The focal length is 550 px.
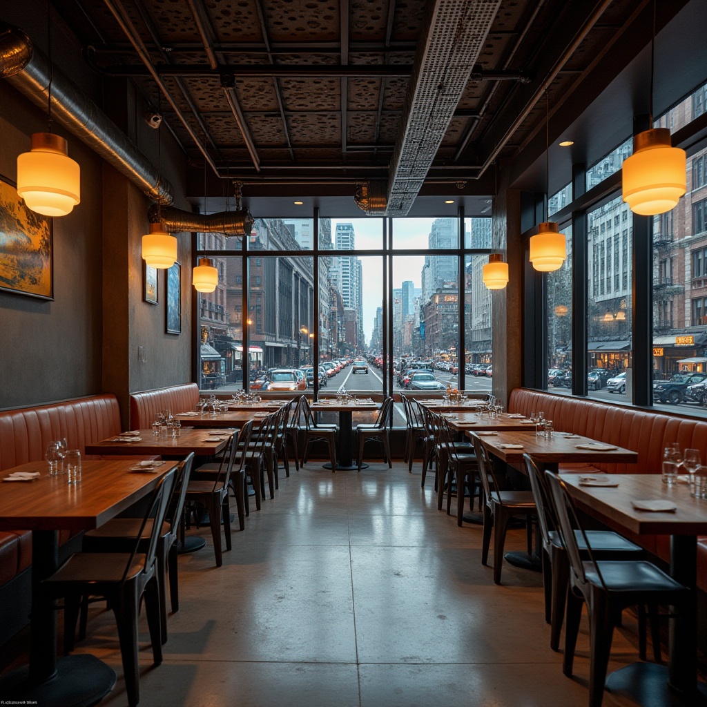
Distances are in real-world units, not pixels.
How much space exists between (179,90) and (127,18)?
6.74 feet

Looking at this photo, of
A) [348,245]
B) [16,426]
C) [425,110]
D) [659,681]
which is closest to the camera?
[659,681]

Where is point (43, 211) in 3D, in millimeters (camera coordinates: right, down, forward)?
(-1928, -883, 3445)

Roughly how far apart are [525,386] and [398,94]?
14.1ft

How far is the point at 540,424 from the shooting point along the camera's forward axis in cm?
488

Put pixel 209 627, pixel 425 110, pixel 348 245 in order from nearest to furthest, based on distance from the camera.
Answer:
pixel 209 627
pixel 425 110
pixel 348 245

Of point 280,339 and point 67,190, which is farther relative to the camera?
point 280,339

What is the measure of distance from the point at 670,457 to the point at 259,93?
5.38 metres

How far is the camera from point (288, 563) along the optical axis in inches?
161

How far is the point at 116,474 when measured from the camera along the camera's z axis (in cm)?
319

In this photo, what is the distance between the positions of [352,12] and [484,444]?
376cm

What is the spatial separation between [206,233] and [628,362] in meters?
5.63

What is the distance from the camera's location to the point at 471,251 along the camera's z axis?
9156mm

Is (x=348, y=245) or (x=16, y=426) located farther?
(x=348, y=245)

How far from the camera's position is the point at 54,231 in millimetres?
5109

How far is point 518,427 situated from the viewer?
5.36 meters

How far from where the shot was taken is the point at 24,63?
3666mm

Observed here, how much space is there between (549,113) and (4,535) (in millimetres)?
6475

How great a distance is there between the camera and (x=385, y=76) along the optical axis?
17.2 feet

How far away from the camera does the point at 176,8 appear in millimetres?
4586

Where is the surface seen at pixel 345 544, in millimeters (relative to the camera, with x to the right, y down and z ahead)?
(-65, 1552, 4500)

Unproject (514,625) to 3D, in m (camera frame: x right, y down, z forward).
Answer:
(0.91, 1.54, 3.15)

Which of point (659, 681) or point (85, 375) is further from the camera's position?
point (85, 375)
